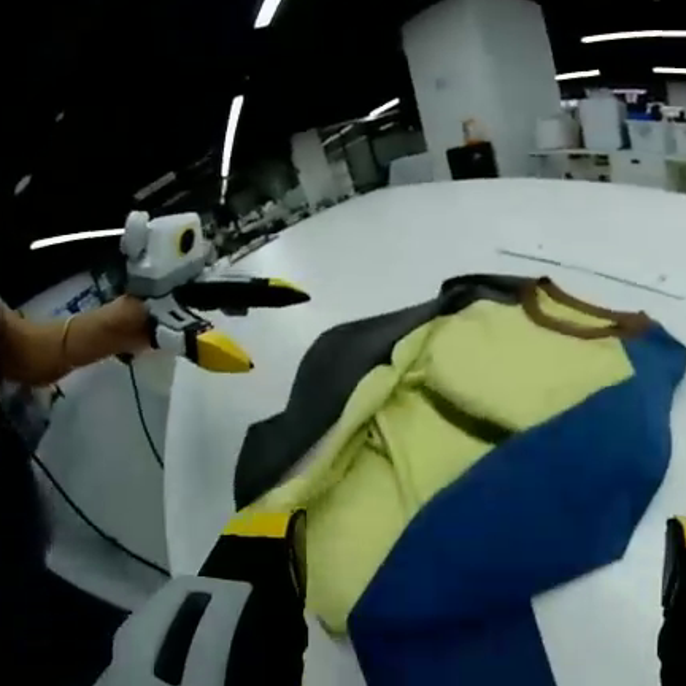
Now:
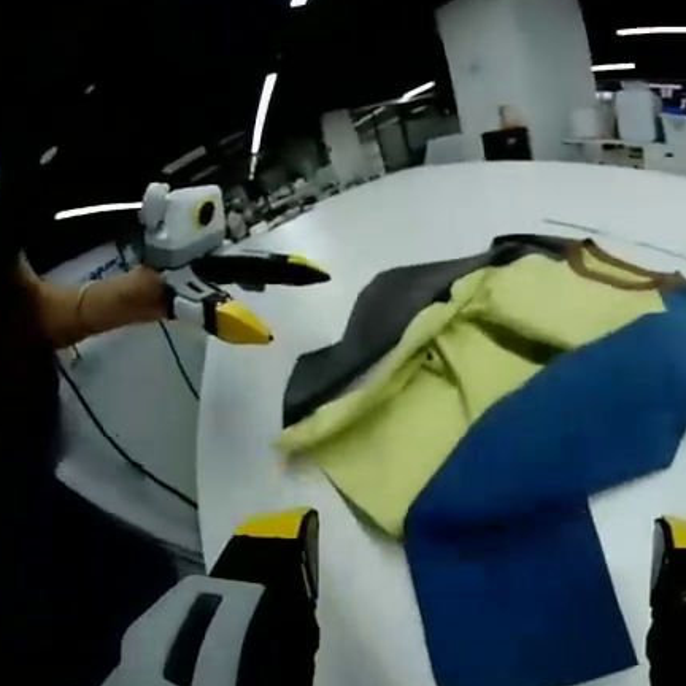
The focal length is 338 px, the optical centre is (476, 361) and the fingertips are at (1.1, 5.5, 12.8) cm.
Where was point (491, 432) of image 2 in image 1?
[437, 523]
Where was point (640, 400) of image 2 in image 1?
[595, 484]
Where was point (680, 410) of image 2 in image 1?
[639, 493]
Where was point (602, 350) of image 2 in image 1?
[554, 426]
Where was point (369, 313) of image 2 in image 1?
[312, 380]
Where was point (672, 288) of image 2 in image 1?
[636, 332]
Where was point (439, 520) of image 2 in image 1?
[381, 623]
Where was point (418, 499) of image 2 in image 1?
[363, 596]
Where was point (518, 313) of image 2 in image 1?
[460, 385]
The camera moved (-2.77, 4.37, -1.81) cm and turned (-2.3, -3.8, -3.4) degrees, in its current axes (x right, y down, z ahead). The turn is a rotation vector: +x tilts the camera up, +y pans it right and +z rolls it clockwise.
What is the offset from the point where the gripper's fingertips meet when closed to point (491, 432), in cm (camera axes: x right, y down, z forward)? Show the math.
Match in image 1: (437, 523)
Lens distortion: too large to triangulate
Estimated depth ≈ 17.4 cm
Right of the camera = (x - centre x) × depth / focal length = (491 - 476) × 17.4 / 338 = 0.8 cm
Down from the camera = (y - centre y) × depth / focal length = (432 - 361) × 17.4 / 338 = 3.7 cm
Offset = (right, down, depth) - fingertips = (0.8, 3.7, 17.4) - (1.1, 5.5, 12.8) = (-0.3, -1.8, 4.6) cm
Is that point where the fingertips would close? no
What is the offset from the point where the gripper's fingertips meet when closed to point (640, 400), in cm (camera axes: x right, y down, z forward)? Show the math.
Match in image 1: (595, 484)
Lens distortion: too large to triangulate
Estimated depth ≈ 17.5 cm
Right of the camera ≈ 9.3 cm
Down from the camera ≈ 2.2 cm
Offset = (right, down, depth) - fingertips = (9.3, 2.2, 17.5) - (1.1, 5.5, 12.8) = (8.2, -3.3, 4.7) cm
Is that point where the fingertips would close? no
